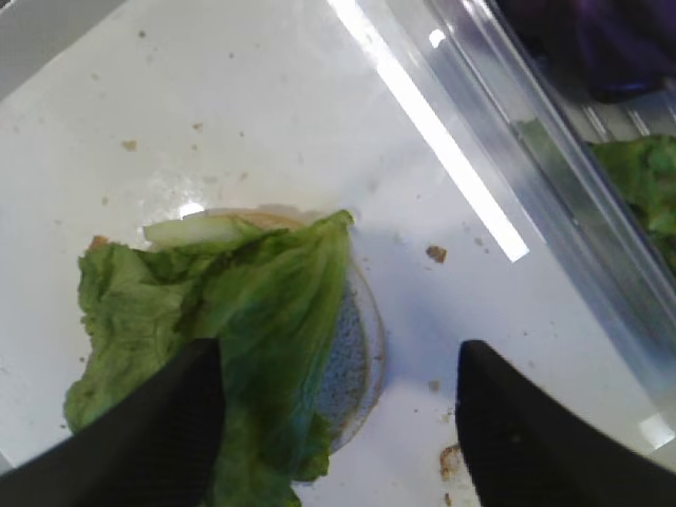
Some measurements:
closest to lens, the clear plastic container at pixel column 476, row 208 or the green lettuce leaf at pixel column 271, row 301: the green lettuce leaf
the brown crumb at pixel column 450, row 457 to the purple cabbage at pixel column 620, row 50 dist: 145 millimetres
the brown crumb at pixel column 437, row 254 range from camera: 180 millimetres
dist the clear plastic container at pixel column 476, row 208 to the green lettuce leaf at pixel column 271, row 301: 80 millimetres
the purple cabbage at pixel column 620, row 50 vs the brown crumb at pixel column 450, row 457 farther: the brown crumb
